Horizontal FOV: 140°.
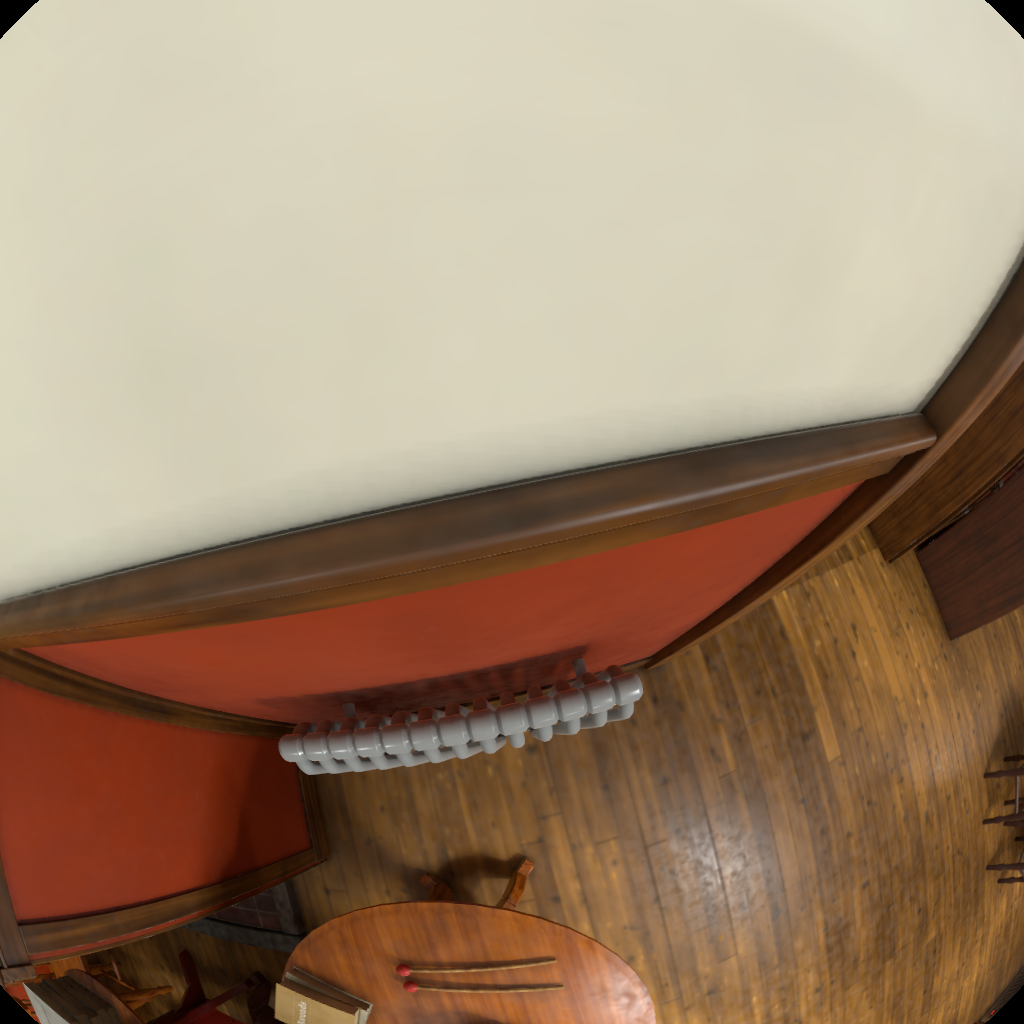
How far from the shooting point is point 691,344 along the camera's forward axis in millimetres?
169

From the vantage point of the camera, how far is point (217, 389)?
0.13 metres

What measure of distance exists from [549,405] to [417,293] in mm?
83

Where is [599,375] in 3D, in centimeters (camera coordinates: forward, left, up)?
(17.7, -3.9, 6.0)

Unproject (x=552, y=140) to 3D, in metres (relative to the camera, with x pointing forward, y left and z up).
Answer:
(0.087, -0.012, 0.106)

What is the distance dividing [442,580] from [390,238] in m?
0.21

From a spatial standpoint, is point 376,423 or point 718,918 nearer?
point 376,423

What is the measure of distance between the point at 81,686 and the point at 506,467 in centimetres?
78.3

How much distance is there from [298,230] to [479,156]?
0.185ft

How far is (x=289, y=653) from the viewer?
1.324ft

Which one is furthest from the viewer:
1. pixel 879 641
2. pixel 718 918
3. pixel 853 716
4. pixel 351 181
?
pixel 879 641

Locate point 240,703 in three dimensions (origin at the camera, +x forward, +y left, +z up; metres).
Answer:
(0.654, 0.540, -0.381)

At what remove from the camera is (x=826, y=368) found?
0.20 m

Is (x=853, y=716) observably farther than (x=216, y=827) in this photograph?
Yes

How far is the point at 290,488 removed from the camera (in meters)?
0.19

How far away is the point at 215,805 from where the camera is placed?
0.61 m

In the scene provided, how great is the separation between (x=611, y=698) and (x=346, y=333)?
23.82 inches

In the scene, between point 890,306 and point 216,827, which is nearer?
point 890,306

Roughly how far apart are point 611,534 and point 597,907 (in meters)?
1.37

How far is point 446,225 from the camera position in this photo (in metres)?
0.11

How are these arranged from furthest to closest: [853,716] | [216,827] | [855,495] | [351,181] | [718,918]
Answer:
1. [853,716]
2. [718,918]
3. [216,827]
4. [855,495]
5. [351,181]

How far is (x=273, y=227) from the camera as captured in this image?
89 mm

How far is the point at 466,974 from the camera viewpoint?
0.36 metres
